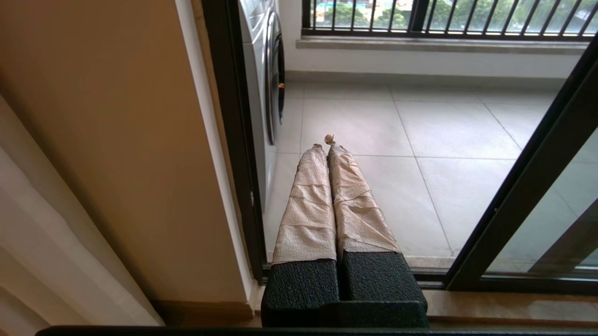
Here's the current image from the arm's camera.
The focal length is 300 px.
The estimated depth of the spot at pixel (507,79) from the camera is 6 feet.
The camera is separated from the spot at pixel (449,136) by 5 feet.
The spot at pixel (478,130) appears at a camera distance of 5 feet.
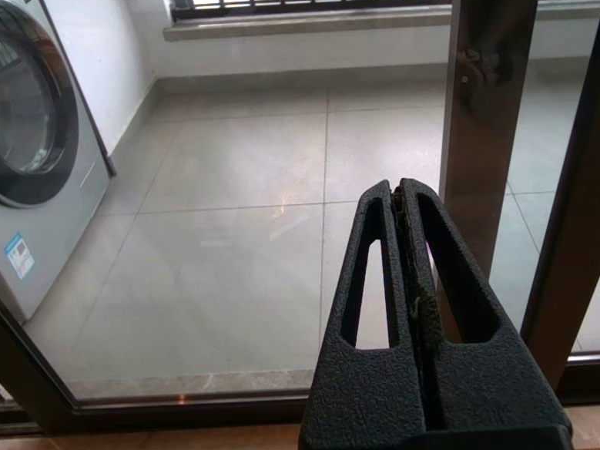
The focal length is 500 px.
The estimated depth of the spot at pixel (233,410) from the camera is 3 feet.
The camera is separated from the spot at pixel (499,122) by 2 feet.
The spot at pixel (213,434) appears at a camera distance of 3 feet.
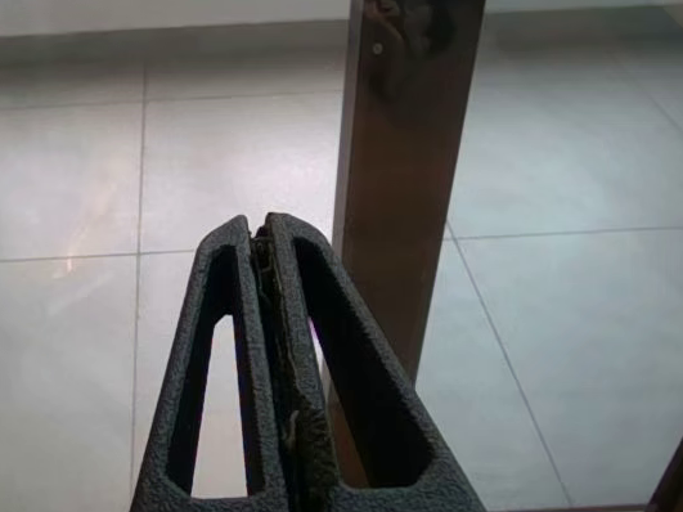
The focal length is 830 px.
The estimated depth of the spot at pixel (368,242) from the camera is 2 feet.
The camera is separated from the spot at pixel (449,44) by 2 feet.
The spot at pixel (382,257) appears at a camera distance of 2 feet.
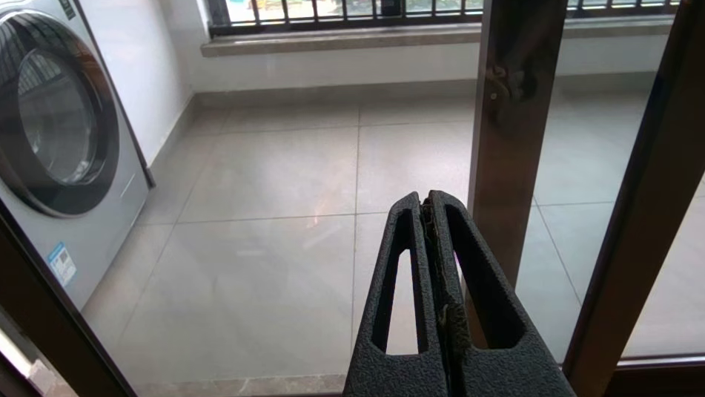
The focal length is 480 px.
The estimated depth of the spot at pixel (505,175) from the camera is 2 feet.
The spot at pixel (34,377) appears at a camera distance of 4 feet.
